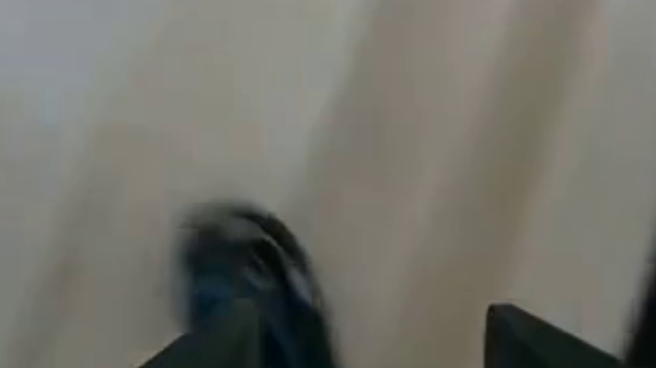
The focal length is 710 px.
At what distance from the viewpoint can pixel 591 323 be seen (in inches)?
9.21

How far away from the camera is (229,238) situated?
0.544 feet

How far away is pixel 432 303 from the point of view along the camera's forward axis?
20.0cm

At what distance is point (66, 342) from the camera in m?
0.151

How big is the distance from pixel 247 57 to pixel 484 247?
9.1 cm

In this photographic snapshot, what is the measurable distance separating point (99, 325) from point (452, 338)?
102mm

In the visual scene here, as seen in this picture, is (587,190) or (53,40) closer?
(53,40)

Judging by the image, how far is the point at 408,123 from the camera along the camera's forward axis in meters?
0.190

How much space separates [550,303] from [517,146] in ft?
0.172

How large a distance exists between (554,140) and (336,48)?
3.20 inches

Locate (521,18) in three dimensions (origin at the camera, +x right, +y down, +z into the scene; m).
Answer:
(0.056, -0.048, 0.207)

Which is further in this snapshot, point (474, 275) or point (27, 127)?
point (474, 275)

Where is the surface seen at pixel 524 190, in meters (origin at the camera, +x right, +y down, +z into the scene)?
(0.059, 0.002, 0.214)

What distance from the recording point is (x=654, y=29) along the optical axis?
0.776ft

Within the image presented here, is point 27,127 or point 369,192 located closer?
point 27,127

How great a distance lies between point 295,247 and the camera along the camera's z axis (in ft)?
0.571

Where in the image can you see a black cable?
(269, 334)

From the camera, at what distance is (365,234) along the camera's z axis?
0.187 metres
